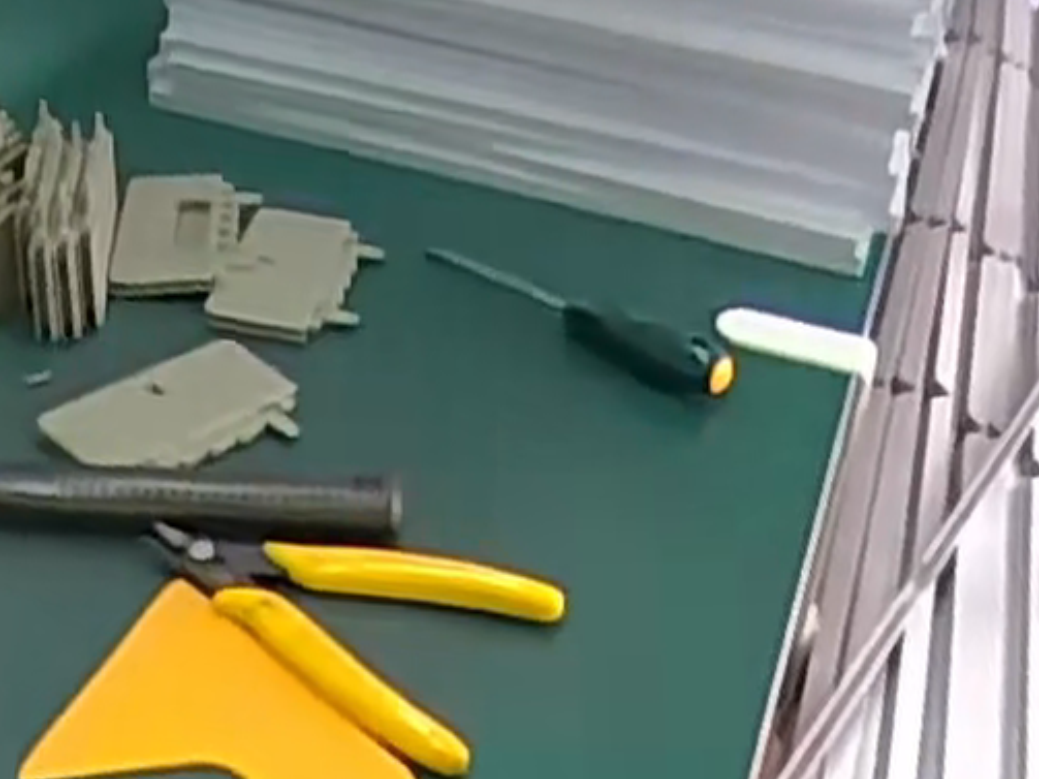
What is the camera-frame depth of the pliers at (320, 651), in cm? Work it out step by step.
Edges: (162, 556), (471, 749)
Physical span across the line of sight ≈ 10.9 cm
Span in the image = sqrt((471 - 162)^2 + (749 - 556)^2) = 364 px
Focal length ≈ 1630 px
Depth = focal length * physical span / span in the image = 1630 * 10.9 / 364 = 48.8 cm
